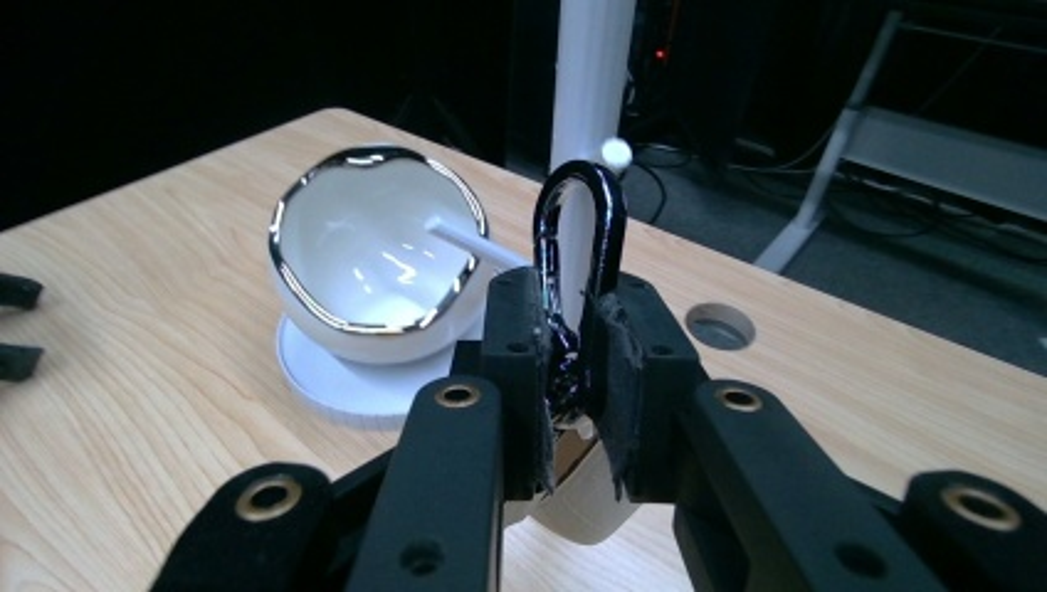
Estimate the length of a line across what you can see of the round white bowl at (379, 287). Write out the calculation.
Physical size ≈ 12.6 cm
Edge pixels: (373, 146), (385, 363)
Size in the image = √((385 - 373)² + (363 - 146)²) = 217 px
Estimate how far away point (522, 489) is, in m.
0.084
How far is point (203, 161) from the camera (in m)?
0.572
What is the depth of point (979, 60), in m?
1.324
